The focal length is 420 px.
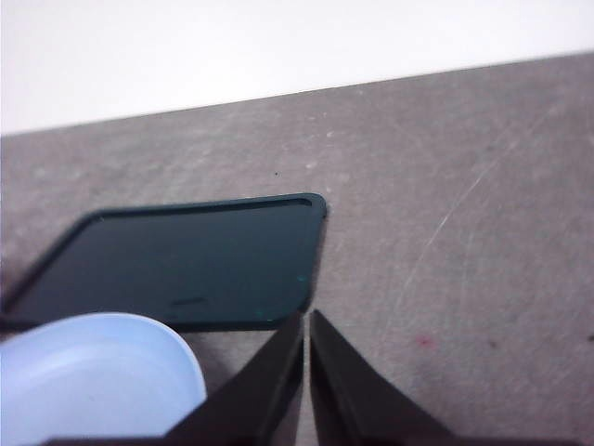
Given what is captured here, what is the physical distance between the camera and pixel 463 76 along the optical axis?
2.102 feet

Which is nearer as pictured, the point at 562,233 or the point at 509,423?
the point at 509,423

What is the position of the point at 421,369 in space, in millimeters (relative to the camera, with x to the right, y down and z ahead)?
(66, 83, 239)

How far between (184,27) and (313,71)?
220mm

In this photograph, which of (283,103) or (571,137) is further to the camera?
(283,103)

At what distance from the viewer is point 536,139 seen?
0.436 m

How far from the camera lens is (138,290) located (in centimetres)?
33.6

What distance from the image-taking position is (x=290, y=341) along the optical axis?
0.101 meters

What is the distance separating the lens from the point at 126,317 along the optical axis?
0.280 meters

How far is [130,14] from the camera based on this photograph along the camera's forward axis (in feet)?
2.235

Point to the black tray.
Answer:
[187, 261]

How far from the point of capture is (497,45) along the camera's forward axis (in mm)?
647

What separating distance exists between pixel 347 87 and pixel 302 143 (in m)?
0.214

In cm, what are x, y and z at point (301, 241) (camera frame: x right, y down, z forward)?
(-0.3, 1.6, 35.2)

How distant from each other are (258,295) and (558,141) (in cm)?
34.0

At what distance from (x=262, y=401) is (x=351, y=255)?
0.262m

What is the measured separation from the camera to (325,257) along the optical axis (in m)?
0.335
